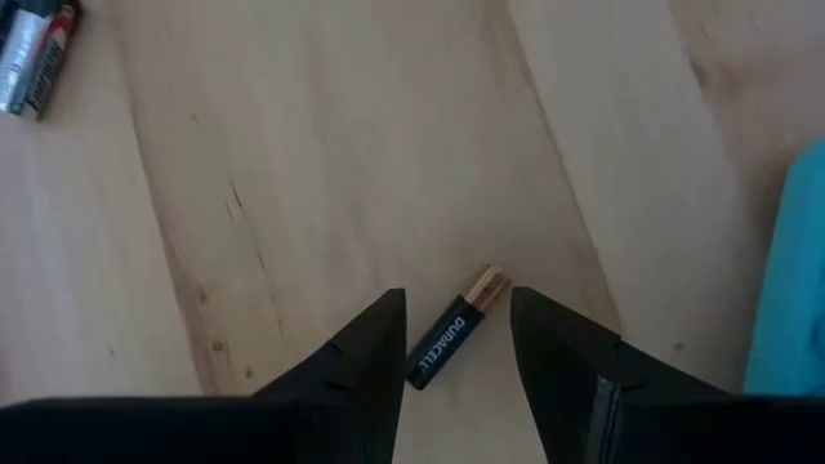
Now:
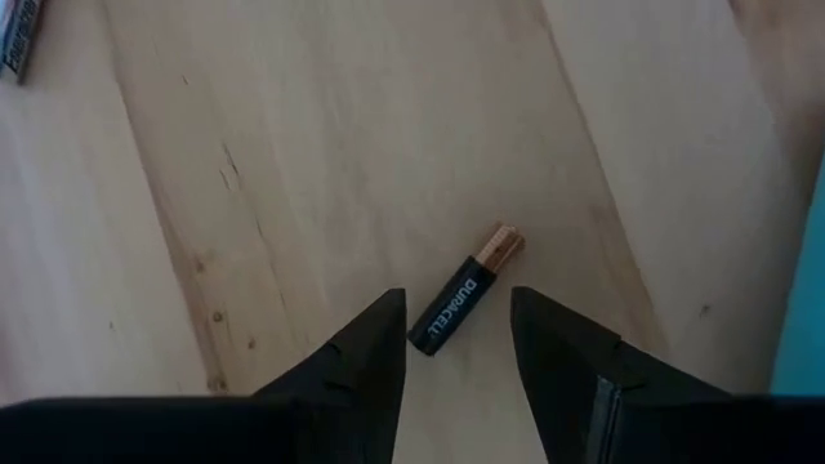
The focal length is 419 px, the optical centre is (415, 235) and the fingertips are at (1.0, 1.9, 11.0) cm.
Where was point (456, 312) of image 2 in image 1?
[445, 347]
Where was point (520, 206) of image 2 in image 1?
[505, 247]
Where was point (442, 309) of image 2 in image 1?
[433, 345]
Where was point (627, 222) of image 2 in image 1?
[606, 264]
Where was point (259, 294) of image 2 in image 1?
[259, 325]
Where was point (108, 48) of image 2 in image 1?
[125, 89]
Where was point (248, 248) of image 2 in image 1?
[249, 279]
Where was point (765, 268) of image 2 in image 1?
[732, 309]
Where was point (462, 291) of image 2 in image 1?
[451, 328]
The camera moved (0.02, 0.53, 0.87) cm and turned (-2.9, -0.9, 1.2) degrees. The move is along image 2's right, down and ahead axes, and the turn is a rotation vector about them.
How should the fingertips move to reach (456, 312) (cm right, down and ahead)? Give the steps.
In image 1: (445, 347)
Lens distortion: small, but the point shifts too little to triangulate reliably
Depth by eye ≈ 12.0 cm
Right of the camera = (x - centre x) · depth / focal length = (456 - 415) · 12.0 / 419 = 1.2 cm
Down from the camera = (y - centre y) · depth / focal length = (312 - 235) · 12.0 / 419 = 2.2 cm
From the fingertips = (right, down, depth) - fingertips = (1.2, 2.2, 12.0) - (1.0, 1.9, 11.0) = (0.2, 0.3, 1.0) cm
Between the fingers? maybe
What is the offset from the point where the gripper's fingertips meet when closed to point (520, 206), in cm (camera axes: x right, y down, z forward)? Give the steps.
In image 1: (505, 247)
Lens distortion: small
Without the rotation = (505, 247) rotated by (2.9, 0.9, -1.2) degrees = (512, 224)
Parallax in y = 224 - 206 = 18 px
Pixels from centre = 224 - 235 = -11 px
Depth = (focal length · move down - pixels from centre · move ahead) / parallax = (419 · 0.53 - (-11) · 0.87) / 18 = (222.07 - (-9.57)) / 18 = 231.64 / 18 = 12.9 cm
Right of the camera = (x - centre x) · depth / focal length = (520 - 415) · 12.9 / 419 = 3.2 cm
Down from the camera = (y - centre y) · depth / focal length = (206 - 235) · 12.9 / 419 = -0.9 cm
From the fingertips = (right, down, depth) - fingertips = (3.2, -0.9, 12.9) - (1.0, 1.9, 11.0) = (2.2, -2.8, 1.9) cm
Between the fingers? no
